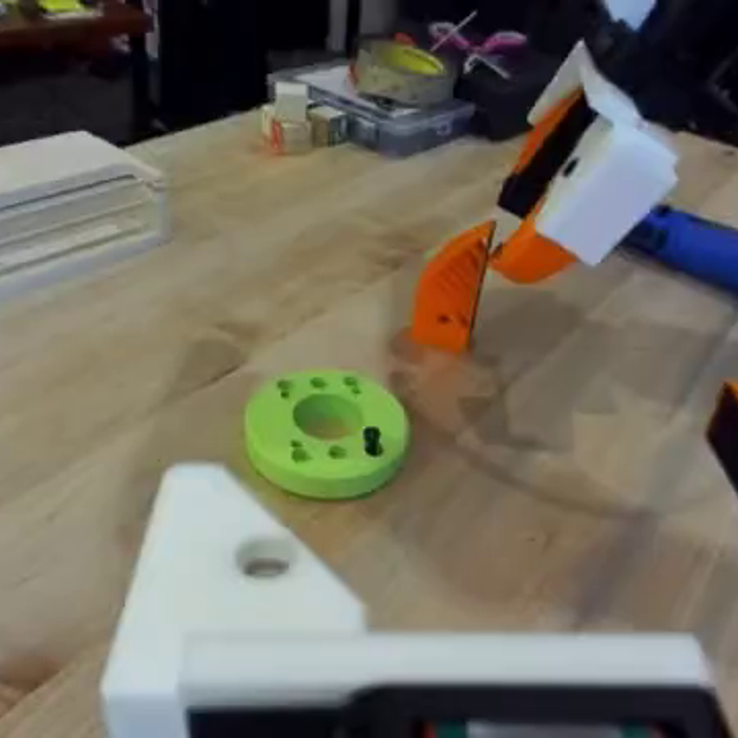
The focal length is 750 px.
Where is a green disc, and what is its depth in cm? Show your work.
Location: (322, 417)
Endpoints: (247, 435), (408, 435)
Span in pixels = 408 - 247 = 161 px
Real span: about 8.5 cm
Depth = focal length * real span / span in pixels = 750 * 8.5 / 161 = 39.6 cm
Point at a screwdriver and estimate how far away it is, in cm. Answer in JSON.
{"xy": [728, 257], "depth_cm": 57.8}
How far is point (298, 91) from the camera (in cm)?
70.2
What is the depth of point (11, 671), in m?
0.291
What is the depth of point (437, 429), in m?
0.430
